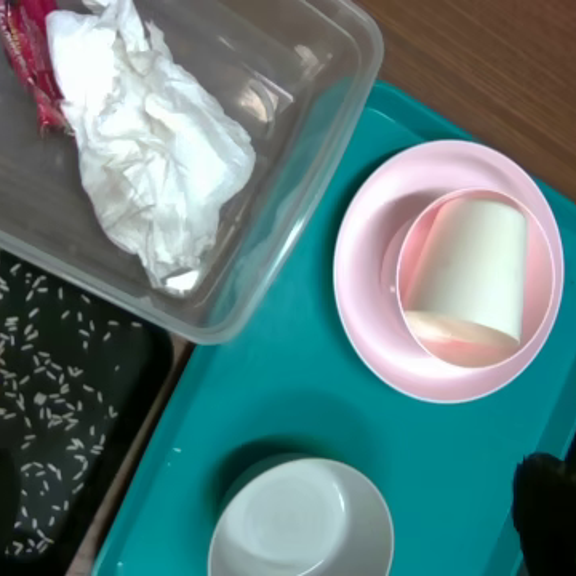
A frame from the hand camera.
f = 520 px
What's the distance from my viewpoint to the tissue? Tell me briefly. Somewhere near 0.30 metres.
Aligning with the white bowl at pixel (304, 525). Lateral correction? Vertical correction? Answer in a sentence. Go 0.03 metres to the right and 0.24 metres down.
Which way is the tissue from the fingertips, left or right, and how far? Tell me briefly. 0.06 metres to the left, approximately.
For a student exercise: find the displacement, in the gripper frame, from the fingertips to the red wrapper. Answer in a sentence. Go 0.13 metres to the left, 0.06 metres up and 0.23 metres forward.
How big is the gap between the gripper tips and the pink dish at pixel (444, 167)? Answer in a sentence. That's about 0.33 metres.
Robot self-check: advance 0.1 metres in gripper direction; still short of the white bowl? Yes
